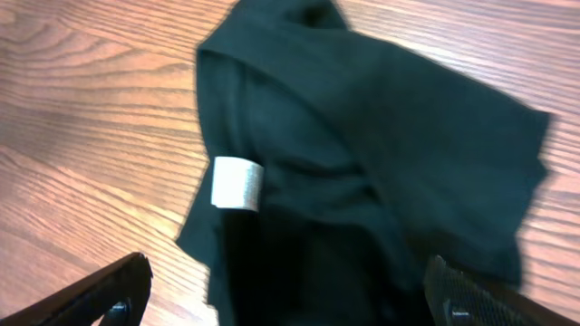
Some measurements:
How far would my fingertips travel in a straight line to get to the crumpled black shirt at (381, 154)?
From the end effector fingertips to the crumpled black shirt at (381, 154) it is 13.2 cm.
